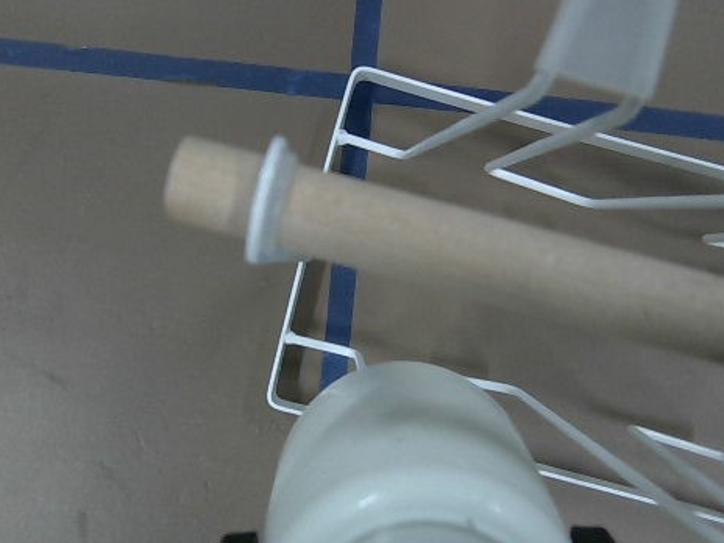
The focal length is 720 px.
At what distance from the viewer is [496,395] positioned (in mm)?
280

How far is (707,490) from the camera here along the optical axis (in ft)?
0.920

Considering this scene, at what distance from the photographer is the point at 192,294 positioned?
281 mm

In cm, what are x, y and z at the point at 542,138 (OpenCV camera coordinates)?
(7.0, -5.1, 28.0)

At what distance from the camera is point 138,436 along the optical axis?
0.280 m

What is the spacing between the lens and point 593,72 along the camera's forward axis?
0.126 meters

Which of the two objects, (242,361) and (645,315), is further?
(242,361)

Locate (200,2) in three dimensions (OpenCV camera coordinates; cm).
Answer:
(-6.2, -10.3, 28.1)

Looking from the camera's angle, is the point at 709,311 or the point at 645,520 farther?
the point at 645,520

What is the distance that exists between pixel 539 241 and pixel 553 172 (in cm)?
18.0

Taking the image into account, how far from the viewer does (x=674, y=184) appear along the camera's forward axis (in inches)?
11.08

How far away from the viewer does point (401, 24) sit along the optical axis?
281 mm

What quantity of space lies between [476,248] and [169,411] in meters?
0.204

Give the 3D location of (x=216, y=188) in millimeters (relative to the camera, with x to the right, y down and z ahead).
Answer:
(-22, -12, 108)

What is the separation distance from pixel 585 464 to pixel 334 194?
0.214 metres

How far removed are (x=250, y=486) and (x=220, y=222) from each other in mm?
195

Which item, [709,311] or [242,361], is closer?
[709,311]

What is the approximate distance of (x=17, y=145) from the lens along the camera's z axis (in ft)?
0.921

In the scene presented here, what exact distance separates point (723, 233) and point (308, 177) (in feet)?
0.746

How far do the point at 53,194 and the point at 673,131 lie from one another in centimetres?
24.1

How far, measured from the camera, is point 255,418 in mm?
281
